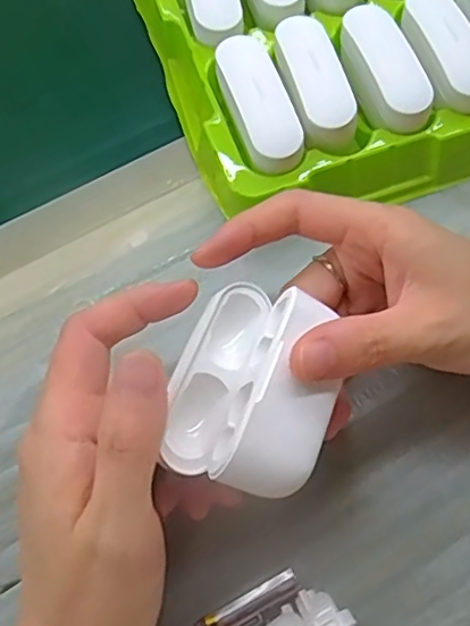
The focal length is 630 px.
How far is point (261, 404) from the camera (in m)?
0.19
